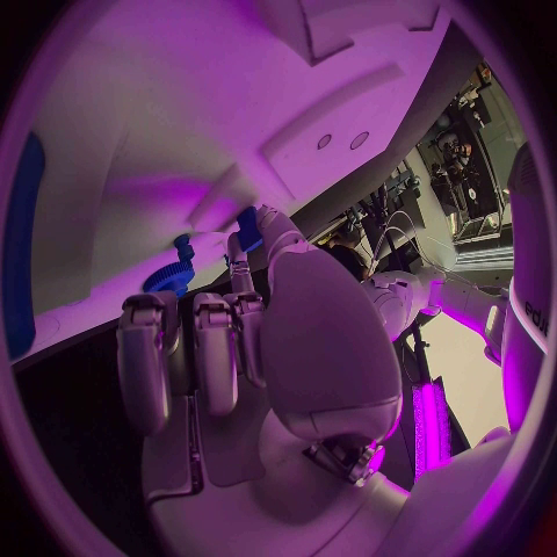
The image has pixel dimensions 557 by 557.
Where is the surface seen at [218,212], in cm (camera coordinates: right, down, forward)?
(-4.3, -4.0, 11.2)

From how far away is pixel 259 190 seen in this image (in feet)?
0.405

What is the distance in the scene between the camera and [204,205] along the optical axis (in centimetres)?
10.0

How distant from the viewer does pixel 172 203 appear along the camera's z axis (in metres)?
0.082

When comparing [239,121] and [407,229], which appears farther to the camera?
[407,229]

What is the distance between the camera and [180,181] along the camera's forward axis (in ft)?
0.238

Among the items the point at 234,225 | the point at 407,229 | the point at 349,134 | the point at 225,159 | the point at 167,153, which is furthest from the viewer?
the point at 407,229

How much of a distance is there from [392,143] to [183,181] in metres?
0.337

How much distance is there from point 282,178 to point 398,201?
1458mm

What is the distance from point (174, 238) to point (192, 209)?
3.0cm

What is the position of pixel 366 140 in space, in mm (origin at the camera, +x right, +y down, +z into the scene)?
(96, -115, 123)

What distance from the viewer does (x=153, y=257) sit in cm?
11.2

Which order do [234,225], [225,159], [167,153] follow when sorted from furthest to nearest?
[234,225], [225,159], [167,153]

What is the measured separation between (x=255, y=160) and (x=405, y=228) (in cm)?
146.8

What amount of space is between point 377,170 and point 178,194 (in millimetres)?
395

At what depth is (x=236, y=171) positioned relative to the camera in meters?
0.090

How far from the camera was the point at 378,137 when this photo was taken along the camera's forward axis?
129 millimetres

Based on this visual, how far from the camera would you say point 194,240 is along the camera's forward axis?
0.138m

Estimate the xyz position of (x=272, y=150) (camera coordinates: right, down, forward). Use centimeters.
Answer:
(-0.2, -6.6, 8.9)

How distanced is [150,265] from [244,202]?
0.322 feet

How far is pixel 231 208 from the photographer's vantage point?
0.117 metres

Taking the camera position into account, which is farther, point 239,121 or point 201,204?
point 201,204
